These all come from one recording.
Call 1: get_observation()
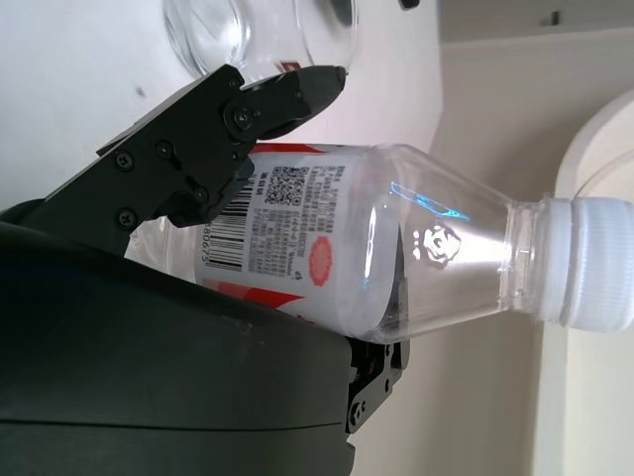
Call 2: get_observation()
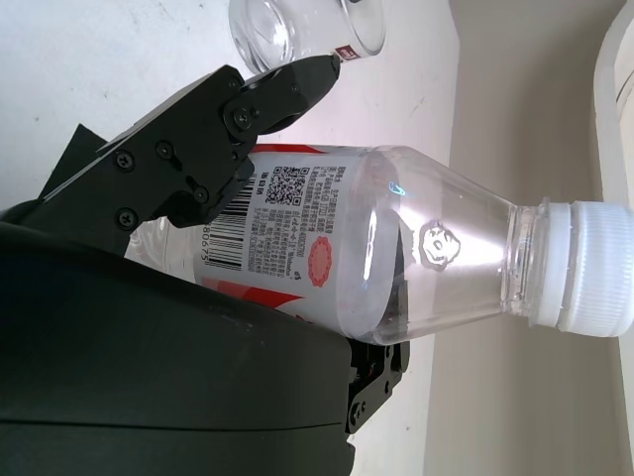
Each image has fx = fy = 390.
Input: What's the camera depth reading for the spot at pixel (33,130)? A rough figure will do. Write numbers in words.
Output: One hundred forty-eight millimetres
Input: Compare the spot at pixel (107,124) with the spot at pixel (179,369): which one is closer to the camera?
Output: The spot at pixel (179,369)
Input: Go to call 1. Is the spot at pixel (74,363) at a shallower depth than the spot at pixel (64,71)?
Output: Yes
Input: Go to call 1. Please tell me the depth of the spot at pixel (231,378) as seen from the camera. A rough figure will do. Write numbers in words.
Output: Sixty-five millimetres
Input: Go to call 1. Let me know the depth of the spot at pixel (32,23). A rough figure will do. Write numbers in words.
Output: One hundred forty-two millimetres
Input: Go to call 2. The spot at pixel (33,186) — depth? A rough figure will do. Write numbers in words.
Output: One hundred forty-eight millimetres
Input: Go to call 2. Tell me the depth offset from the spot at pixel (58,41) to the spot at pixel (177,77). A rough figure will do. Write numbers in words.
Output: Fifty millimetres
